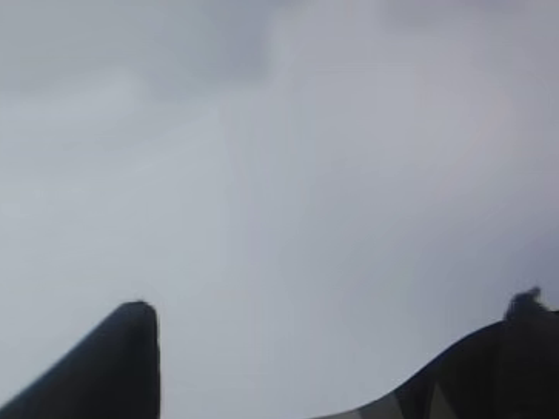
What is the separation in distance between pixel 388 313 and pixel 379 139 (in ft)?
0.195

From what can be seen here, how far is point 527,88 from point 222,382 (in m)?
0.135

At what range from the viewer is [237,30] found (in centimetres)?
21.2

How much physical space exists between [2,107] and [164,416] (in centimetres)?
11.2

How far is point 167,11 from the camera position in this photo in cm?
20.9

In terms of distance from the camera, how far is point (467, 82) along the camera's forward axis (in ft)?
0.727

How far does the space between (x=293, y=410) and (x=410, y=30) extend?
131 mm

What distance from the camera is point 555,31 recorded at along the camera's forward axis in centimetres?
21.8

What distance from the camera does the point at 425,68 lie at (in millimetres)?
219

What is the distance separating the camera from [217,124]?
0.222 m

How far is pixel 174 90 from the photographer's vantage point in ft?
0.713

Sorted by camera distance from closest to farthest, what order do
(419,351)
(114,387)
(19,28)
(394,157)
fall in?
(114,387) < (19,28) < (394,157) < (419,351)

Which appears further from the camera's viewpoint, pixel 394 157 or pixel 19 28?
pixel 394 157

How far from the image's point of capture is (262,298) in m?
0.243

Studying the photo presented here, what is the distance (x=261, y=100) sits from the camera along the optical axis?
0.220m

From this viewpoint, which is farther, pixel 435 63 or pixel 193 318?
pixel 193 318

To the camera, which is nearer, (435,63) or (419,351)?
(435,63)

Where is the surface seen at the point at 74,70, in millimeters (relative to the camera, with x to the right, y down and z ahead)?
(-57, -39, 214)

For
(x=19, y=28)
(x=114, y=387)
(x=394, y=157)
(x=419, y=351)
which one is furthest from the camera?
(x=419, y=351)

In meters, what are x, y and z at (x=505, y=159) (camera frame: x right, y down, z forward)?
(0.070, -0.015, 0.232)

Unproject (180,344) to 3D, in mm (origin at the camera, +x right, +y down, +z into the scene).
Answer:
(-31, 43, 248)

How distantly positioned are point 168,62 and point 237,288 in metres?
0.074

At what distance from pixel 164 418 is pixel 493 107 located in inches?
5.74
